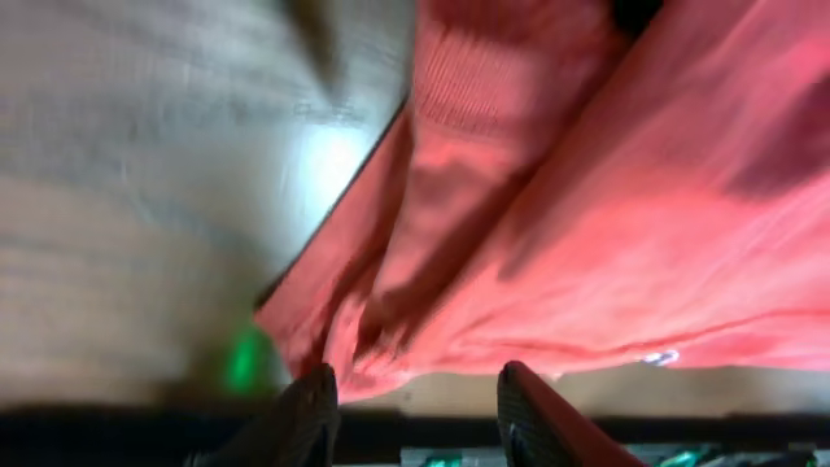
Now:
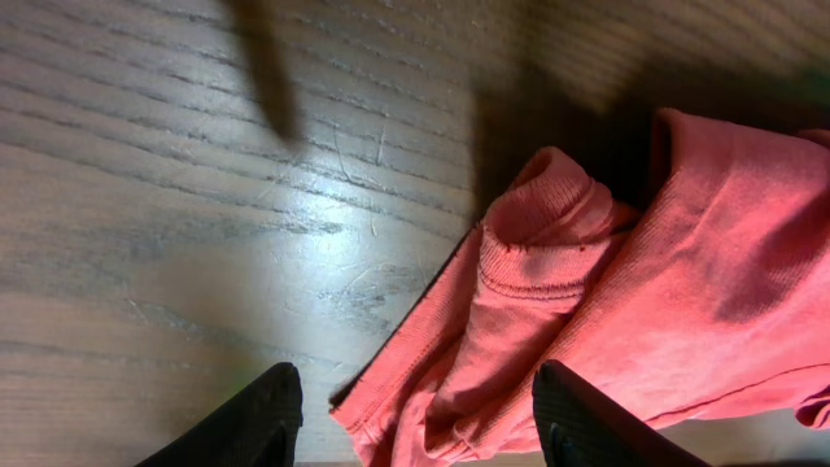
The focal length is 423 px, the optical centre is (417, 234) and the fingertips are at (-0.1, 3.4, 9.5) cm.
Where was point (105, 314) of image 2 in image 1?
[106, 208]
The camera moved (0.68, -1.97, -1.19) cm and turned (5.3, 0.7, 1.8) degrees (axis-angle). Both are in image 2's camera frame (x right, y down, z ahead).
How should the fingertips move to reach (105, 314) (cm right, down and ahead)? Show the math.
Match in image 1: (106, 208)
Lens distortion: small
Corrected for the turn = (106, 208) rotated by (-5.3, -0.7, -1.8) degrees = (98, 257)
Parallax in y = 257 − 314 = -57 px
Pixels from centre = 257 − 234 = 23 px
Depth = (focal length × move down − pixels from centre × move ahead) ÷ parallax = (423 × (-1.97) − 23 × (-1.19)) ÷ (-57) = (-833.31 − (-27.37)) ÷ (-57) = -805.94 ÷ (-57) = 14.1 cm
Right of the camera ≈ -10.6 cm
Down from the camera ≈ 2.7 cm
Offset = (right, down, depth) − fingertips = (-10.6, 2.7, 14.1) − (-0.1, 3.4, 9.5) = (-10.5, -0.7, 4.6) cm
Between the fingers? no
